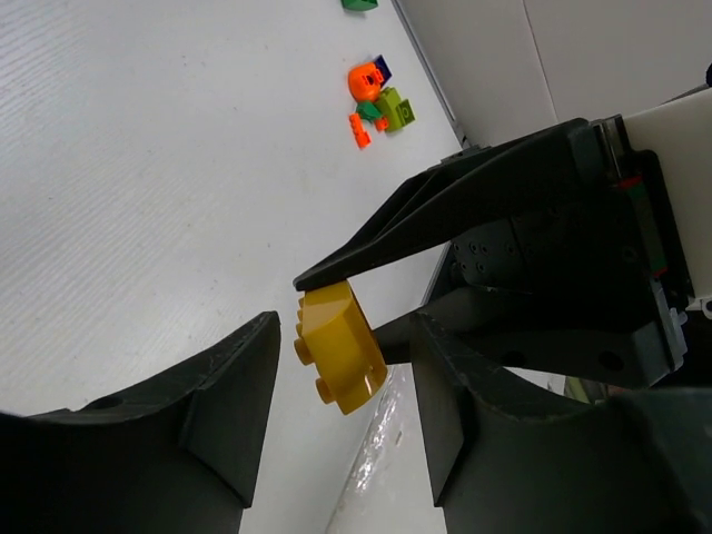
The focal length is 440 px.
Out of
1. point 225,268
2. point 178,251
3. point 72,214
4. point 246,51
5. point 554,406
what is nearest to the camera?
point 554,406

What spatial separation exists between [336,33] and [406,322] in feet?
1.511

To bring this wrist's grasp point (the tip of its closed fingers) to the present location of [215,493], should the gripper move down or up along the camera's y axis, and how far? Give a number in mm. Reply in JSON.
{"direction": "down", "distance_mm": 27}

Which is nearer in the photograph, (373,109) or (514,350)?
(514,350)

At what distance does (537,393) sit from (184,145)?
357 millimetres

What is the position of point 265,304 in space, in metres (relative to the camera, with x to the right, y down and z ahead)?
(-0.088, 0.029, 0.409)

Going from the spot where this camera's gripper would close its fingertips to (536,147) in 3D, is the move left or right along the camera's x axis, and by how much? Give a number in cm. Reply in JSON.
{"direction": "right", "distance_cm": 5.5}

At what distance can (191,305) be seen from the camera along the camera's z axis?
1.158 ft

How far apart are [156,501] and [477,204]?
4.57 inches

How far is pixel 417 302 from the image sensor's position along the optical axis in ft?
2.002

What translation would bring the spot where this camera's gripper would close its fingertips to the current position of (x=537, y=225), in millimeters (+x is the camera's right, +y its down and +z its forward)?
(69, -33, 4)

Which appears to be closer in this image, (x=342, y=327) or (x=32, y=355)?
(x=342, y=327)

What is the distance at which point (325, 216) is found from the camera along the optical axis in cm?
48.1

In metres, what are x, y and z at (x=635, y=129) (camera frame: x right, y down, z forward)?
(0.078, -0.041, 0.122)

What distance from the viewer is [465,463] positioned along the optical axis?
0.072 metres

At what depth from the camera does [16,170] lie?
27.1cm

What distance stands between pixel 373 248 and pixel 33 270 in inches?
9.44

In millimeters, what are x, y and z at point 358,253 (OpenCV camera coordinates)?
(0, -8, 164)

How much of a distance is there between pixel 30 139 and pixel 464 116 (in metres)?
0.694

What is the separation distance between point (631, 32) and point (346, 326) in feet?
2.318

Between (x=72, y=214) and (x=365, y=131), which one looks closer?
(x=72, y=214)

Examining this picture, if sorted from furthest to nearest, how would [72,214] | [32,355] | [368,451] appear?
[368,451], [72,214], [32,355]

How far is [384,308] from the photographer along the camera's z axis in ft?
1.802

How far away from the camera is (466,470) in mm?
71

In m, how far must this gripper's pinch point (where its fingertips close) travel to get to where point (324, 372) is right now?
0.020

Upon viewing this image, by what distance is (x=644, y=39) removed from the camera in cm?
60.9

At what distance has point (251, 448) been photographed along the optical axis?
0.112 meters
